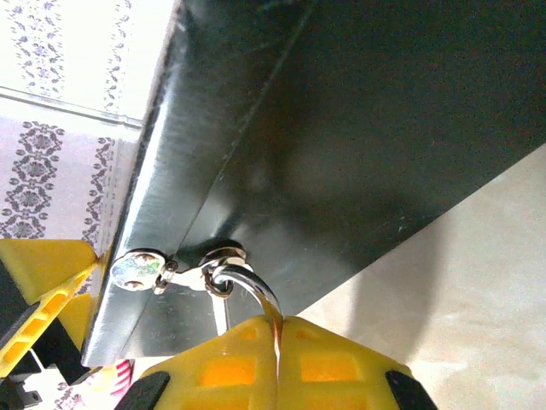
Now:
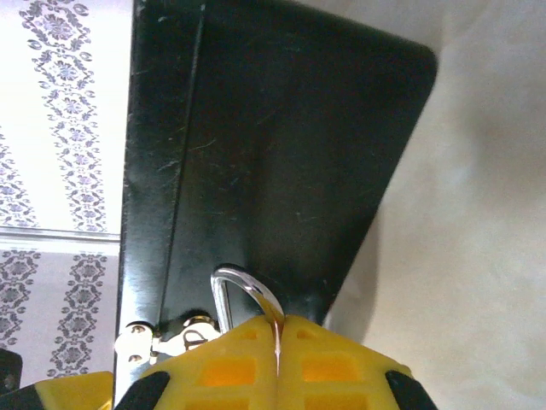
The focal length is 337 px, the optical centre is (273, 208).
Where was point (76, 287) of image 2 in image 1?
[26, 158]
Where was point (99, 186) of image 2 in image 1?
[58, 37]
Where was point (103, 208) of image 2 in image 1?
[62, 69]
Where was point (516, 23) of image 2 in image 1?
out of view
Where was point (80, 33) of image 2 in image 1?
out of view
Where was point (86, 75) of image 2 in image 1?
out of view
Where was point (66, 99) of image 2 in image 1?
out of view
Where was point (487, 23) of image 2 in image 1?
out of view
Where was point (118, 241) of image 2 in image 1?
[78, 113]
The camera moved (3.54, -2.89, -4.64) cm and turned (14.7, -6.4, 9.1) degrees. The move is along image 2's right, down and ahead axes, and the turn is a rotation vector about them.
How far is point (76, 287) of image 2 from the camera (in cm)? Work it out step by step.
Match in image 1: (26, 158)
Lens distortion: small
Without the rotation = (26, 158) rotated by (-14.7, 6.4, -9.1) degrees = (80, 280)
Parallax in y = 280 - 287 = -7 px, too small to triangulate
Depth by eye ≈ 73.6 cm
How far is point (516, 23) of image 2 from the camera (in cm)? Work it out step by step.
Match in image 1: out of view, so can't triangulate
Depth by eye ≈ 8.1 cm
